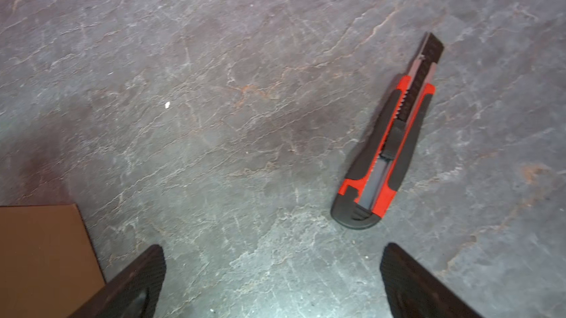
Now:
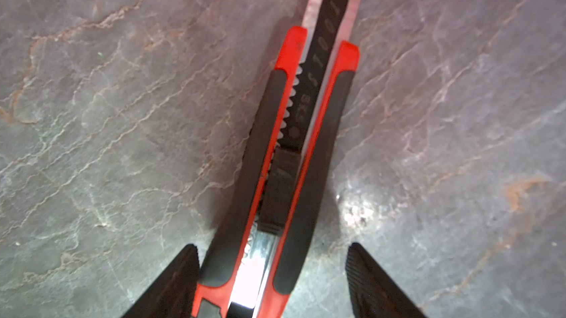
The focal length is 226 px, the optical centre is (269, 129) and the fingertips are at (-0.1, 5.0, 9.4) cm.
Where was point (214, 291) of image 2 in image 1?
[355, 181]
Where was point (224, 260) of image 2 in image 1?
[362, 167]
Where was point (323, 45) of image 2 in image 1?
[417, 84]
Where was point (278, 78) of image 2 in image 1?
[398, 92]
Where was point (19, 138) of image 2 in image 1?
[266, 104]
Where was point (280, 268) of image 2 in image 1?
[392, 177]
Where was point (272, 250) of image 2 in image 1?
[386, 170]
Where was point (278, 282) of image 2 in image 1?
[391, 182]
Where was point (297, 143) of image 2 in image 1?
[404, 119]
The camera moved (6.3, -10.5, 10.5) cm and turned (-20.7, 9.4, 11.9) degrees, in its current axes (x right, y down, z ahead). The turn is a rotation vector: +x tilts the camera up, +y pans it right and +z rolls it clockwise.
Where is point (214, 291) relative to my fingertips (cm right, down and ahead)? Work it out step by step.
In image 1: (355, 181)
Lens distortion: small
Without the rotation = (355, 181) rotated by (20.7, -9.4, -11.9) degrees = (314, 84)
Parallax in y = 84 - 291 = -207 px
Pixels from centre = 84 - 129 = -45 px
Depth = (focal length * move down - pixels from centre * move ahead) / parallax = (226 * (-10.5) - (-45) * 10.5) / (-207) = (-2373 - (-472.5)) / (-207) = -1900.5 / (-207) = 9.2 cm
Right of the camera: about -2.3 cm
Down from the camera: about 6.2 cm
From the fingertips = (right, down, depth) - fingertips = (-2.3, 6.2, 9.2) - (-0.1, 5.0, 9.4) = (-2.2, 1.2, -0.2) cm
Is that point where the fingertips would close? maybe
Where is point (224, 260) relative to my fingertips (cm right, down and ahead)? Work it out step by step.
In image 1: (362, 167)
Lens distortion: small
Without the rotation = (362, 167) rotated by (20.7, -9.4, -11.9) degrees = (319, 69)
Parallax in y = 69 - 260 = -191 px
Pixels from centre = 69 - 129 = -60 px
Depth = (focal length * move down - pixels from centre * move ahead) / parallax = (226 * (-10.5) - (-60) * 10.5) / (-191) = (-2373 - (-630)) / (-191) = -1743 / (-191) = 9.1 cm
Right of the camera: about -1.8 cm
Down from the camera: about 4.9 cm
From the fingertips = (right, down, depth) - fingertips = (-1.8, 4.9, 9.1) - (-0.1, 5.0, 9.4) = (-1.7, -0.1, -0.3) cm
Is that point where the fingertips would close? yes
